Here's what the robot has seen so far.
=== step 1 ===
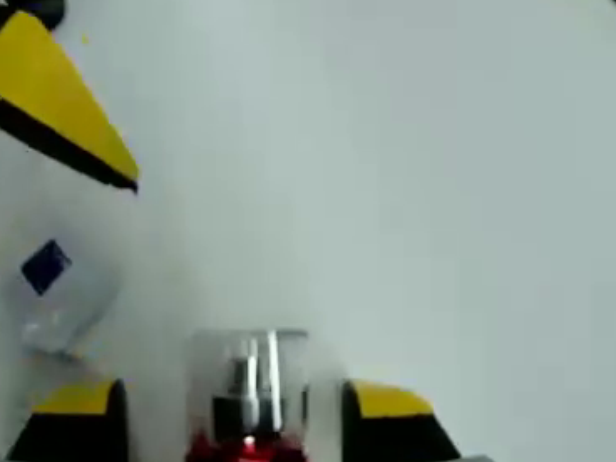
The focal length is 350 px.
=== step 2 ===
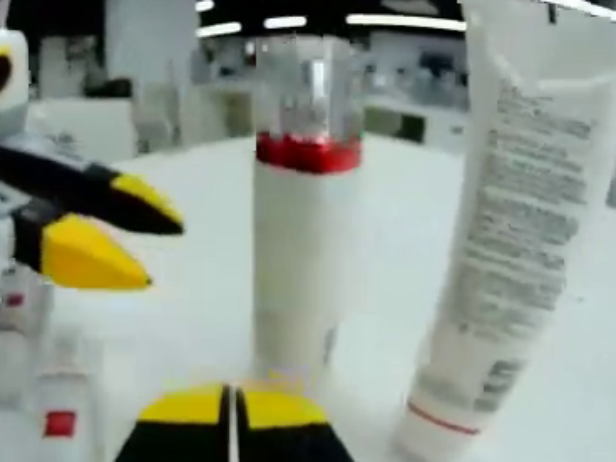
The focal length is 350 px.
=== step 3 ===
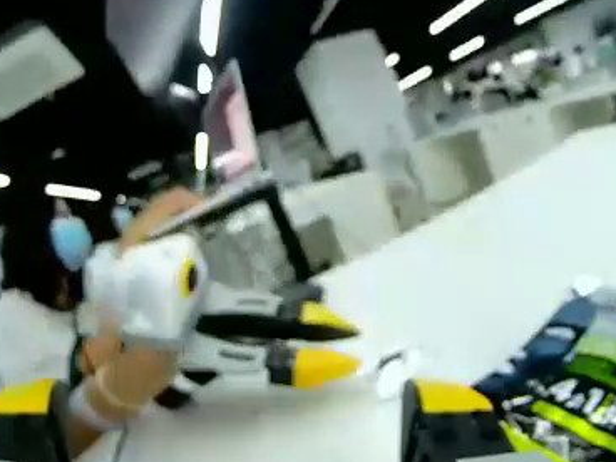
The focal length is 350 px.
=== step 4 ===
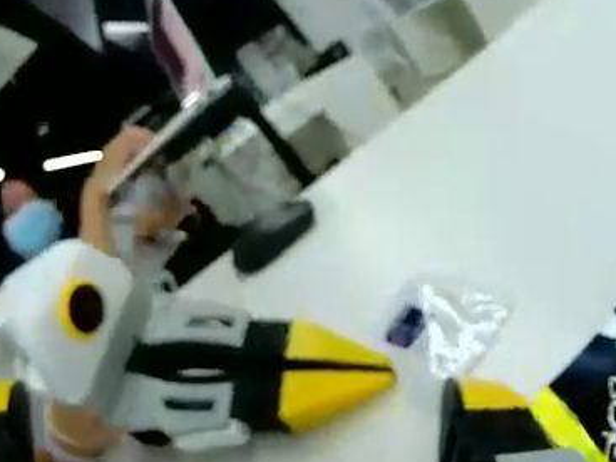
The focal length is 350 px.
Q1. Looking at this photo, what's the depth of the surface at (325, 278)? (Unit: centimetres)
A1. 25.4 cm

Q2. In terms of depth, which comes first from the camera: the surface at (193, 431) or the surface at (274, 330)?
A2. The surface at (193, 431)

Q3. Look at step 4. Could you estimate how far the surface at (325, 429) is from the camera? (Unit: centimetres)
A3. 14.4 cm

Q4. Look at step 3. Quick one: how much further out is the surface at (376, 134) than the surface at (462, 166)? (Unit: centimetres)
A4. 92.0 cm

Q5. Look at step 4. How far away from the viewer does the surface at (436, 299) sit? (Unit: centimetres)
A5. 17.2 cm

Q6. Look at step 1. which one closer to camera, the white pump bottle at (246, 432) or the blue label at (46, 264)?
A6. The white pump bottle

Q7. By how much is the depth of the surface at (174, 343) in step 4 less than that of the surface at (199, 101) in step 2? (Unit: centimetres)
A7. 325.6 cm

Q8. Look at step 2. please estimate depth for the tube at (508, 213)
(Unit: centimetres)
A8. 9.7 cm

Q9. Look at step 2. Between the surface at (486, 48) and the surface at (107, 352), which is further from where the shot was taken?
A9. The surface at (107, 352)

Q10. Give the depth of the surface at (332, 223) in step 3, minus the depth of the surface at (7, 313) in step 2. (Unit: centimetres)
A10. 195.0 cm

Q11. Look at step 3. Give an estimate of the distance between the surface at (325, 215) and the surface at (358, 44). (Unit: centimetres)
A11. 326.5 cm

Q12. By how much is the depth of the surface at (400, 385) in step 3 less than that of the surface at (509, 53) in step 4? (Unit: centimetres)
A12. 13.8 cm

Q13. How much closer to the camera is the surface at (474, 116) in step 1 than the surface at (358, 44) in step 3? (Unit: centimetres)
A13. 407.8 cm

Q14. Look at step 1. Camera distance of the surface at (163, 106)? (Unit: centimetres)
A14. 16.5 cm

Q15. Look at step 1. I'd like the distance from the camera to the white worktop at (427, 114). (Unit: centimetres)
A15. 17.9 cm

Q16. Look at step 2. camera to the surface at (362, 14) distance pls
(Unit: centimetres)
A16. 429.0 cm

